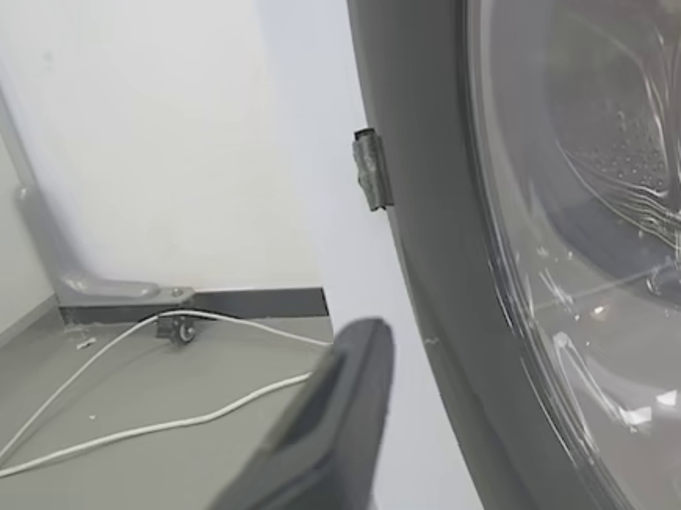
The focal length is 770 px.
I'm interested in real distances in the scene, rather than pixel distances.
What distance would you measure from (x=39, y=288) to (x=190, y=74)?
438 mm

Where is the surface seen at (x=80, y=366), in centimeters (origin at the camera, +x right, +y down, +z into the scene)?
(-37.7, 17.0, 130.7)

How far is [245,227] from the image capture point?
1264 millimetres

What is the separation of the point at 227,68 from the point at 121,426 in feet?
1.65

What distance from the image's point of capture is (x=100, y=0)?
46.02 inches

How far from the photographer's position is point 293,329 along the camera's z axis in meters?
1.28

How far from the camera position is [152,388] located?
1.20m

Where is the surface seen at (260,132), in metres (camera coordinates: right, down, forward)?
(-0.106, -0.173, 1.168)

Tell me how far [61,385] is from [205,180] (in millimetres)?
363

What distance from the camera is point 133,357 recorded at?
130.3 cm

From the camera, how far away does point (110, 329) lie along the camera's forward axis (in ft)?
4.58

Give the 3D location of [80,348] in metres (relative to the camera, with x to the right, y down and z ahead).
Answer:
(-0.392, 0.148, 1.364)

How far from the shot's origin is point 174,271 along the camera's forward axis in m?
1.34

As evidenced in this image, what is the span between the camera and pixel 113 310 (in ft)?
4.51

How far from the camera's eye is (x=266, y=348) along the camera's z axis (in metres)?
1.24
